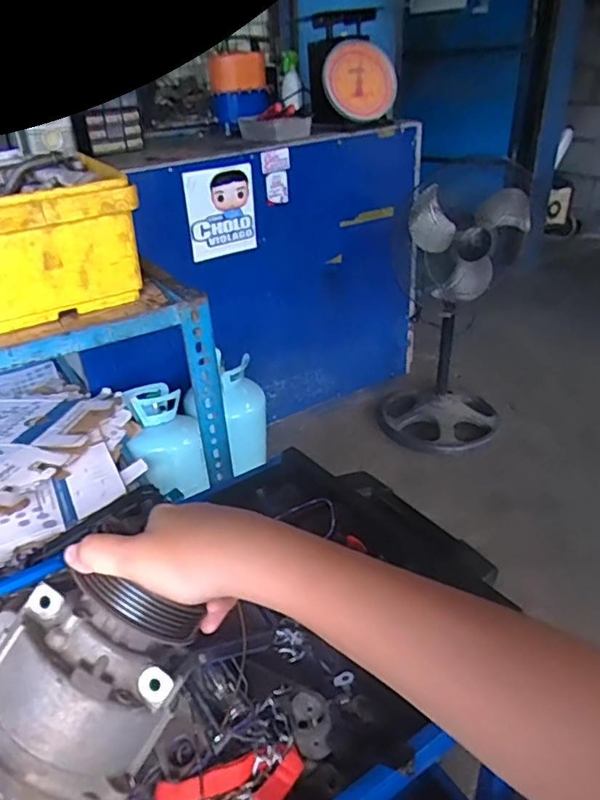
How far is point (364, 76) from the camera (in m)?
1.581
